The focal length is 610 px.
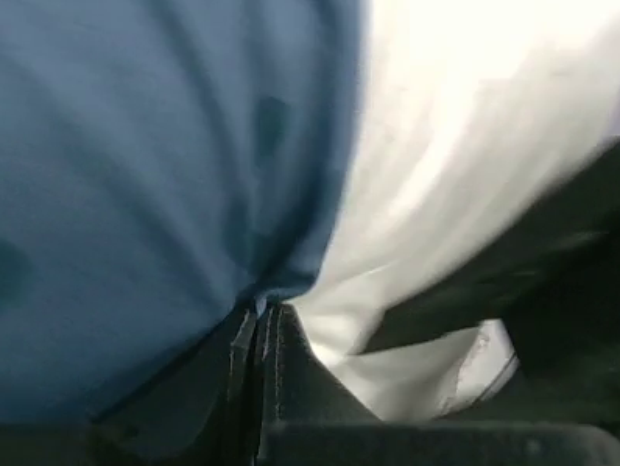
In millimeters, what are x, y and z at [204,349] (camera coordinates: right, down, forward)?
(-19, 21, 107)

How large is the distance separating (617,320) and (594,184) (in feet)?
0.145

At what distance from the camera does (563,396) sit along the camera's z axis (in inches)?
7.89

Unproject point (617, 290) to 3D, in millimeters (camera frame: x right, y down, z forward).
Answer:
(99, 19, 199)

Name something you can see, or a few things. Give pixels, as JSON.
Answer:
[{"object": "blue pillowcase", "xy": [52, 63]}]

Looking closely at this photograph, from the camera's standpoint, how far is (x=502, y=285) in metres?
0.213

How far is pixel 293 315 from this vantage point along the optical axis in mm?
133

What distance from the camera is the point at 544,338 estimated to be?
0.707 feet

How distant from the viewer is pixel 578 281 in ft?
0.691

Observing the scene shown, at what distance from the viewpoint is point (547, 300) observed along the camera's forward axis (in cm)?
21.8

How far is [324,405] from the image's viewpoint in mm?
84

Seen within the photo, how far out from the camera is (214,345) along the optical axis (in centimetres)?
11.1

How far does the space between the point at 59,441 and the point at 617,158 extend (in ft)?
0.660
